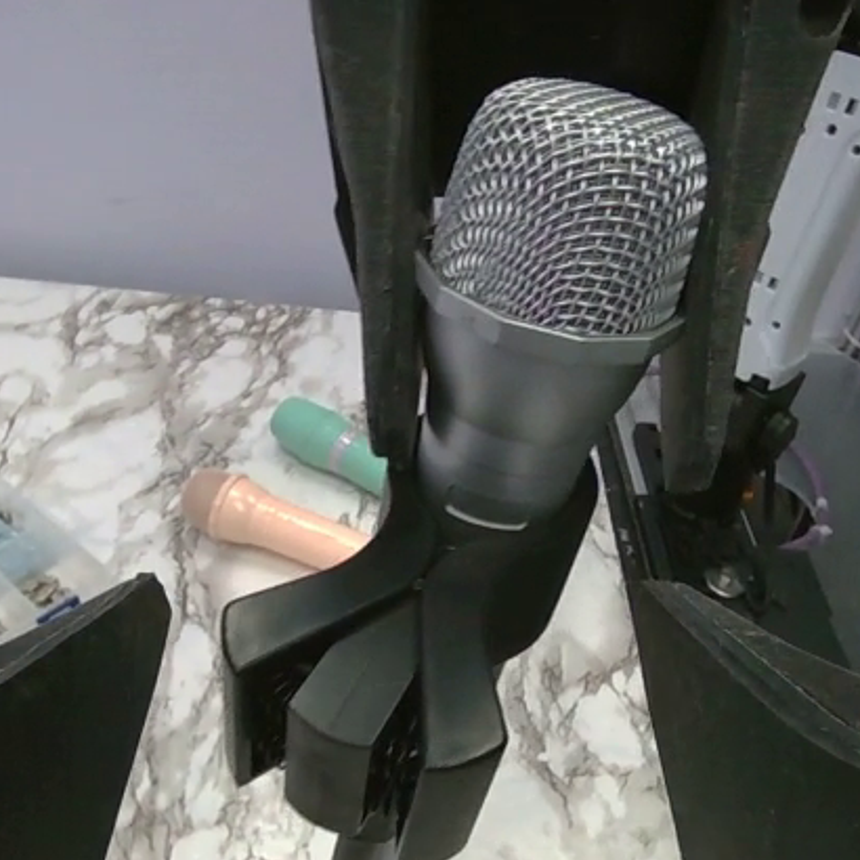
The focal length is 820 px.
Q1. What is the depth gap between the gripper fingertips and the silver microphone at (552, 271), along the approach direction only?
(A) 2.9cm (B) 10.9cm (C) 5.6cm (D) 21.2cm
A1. A

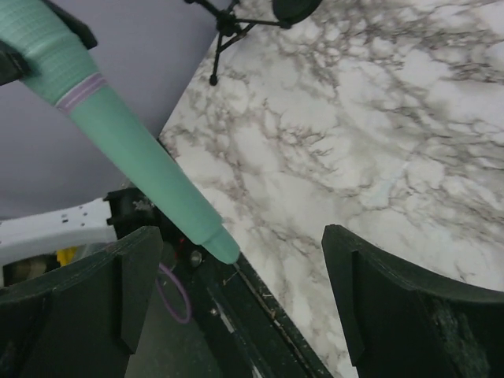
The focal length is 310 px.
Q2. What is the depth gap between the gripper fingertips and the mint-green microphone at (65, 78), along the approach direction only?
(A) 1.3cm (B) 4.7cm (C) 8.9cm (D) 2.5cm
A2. C

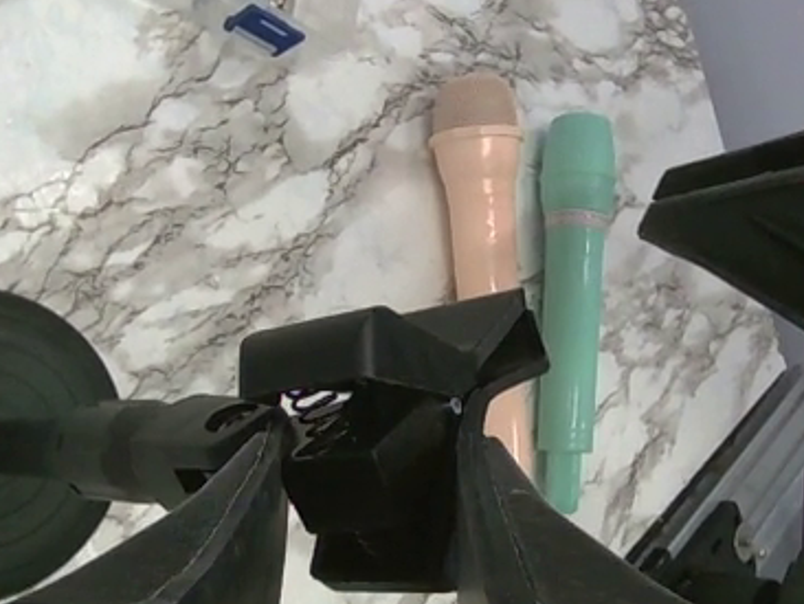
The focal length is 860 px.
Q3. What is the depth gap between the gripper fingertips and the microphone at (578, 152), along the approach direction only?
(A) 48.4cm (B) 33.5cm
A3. B

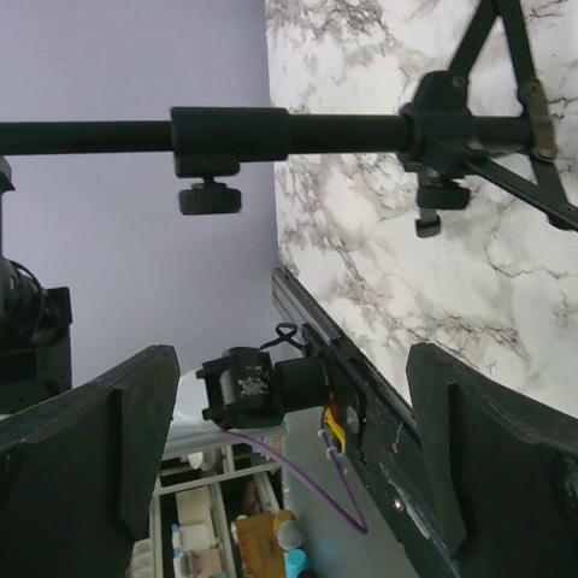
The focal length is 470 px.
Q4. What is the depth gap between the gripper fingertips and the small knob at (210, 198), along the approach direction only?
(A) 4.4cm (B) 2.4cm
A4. A

